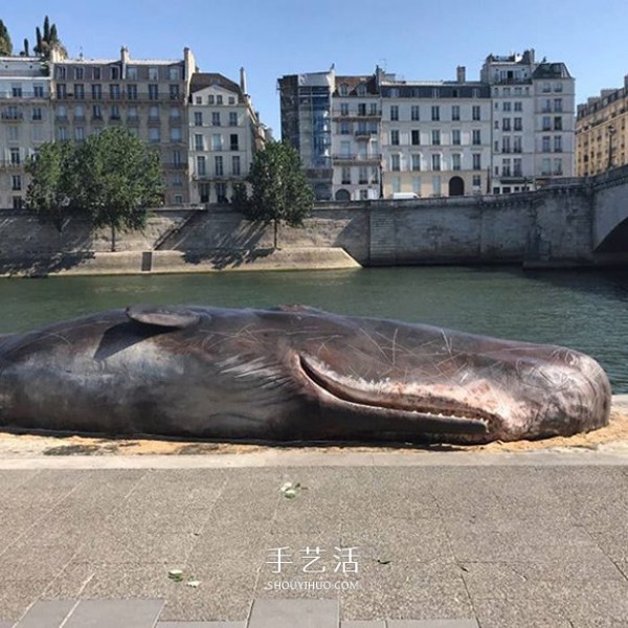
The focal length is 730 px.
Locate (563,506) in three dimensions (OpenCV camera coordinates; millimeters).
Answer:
(1549, 1191, 4508)

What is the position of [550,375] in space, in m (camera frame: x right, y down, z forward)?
(2.16, 0.56, 6.66)

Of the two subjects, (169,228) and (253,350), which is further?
(169,228)

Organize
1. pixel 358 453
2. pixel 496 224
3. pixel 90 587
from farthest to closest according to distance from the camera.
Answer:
1. pixel 496 224
2. pixel 358 453
3. pixel 90 587

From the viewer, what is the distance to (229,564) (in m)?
3.77

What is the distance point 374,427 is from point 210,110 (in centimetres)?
7743

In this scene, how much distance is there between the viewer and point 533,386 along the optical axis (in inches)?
261

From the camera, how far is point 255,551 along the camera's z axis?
12.9ft

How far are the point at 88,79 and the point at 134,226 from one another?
23.1m

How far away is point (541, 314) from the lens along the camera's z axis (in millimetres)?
27828

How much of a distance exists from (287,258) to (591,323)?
136 ft

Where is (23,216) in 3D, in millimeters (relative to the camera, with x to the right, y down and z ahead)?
(-26780, -9023, 67000)

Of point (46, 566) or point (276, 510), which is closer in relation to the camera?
point (46, 566)

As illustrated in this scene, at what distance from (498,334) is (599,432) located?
1625 cm

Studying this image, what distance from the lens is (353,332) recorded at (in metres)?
6.88

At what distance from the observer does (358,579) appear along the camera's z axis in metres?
3.59

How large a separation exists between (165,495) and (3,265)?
6273 centimetres

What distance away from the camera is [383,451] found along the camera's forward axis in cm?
624

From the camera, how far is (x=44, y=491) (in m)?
4.94

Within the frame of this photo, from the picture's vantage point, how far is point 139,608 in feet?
10.9

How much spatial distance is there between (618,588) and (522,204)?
214 ft

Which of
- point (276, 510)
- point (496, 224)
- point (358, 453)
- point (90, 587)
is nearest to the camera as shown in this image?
point (90, 587)

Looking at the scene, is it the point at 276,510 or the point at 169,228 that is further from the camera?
the point at 169,228
